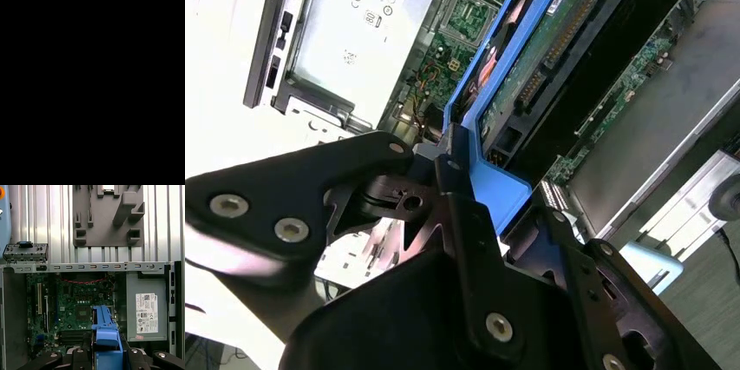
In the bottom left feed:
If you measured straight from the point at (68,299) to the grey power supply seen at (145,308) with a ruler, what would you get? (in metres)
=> 0.221 m
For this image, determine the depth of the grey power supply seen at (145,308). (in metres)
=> 0.293 m
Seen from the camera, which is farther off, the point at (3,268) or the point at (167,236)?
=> the point at (167,236)
